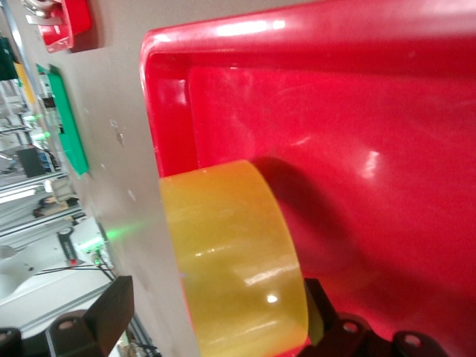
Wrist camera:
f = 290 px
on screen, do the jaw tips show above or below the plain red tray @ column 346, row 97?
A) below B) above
A)
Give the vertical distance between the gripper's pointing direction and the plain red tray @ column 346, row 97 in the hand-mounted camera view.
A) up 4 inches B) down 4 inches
A)
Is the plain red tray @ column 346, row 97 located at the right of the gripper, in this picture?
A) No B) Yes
B)
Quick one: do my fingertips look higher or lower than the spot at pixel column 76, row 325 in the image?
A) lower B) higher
B)
